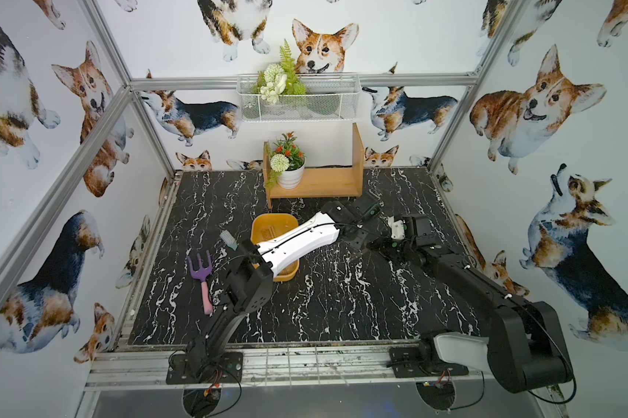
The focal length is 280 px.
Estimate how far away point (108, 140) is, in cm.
84.9
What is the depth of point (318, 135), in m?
1.126
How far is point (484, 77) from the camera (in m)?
0.926
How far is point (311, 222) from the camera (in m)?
0.598
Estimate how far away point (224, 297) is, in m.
0.572
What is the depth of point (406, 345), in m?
0.793
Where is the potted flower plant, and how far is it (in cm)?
(287, 159), 96.0 cm
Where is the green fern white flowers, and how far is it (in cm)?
(276, 80), 80.7 cm
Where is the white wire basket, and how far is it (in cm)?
(327, 97), 86.2 cm
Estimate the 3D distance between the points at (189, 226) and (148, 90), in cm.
51.1
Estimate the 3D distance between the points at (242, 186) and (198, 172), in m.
0.226
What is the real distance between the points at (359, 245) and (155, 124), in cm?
88.9
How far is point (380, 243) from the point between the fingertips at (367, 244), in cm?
11.0
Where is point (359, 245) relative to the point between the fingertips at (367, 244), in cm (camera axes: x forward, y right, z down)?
-12.6, -5.7, -2.0
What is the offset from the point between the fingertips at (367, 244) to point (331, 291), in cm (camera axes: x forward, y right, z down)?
0.5, -11.5, 15.2
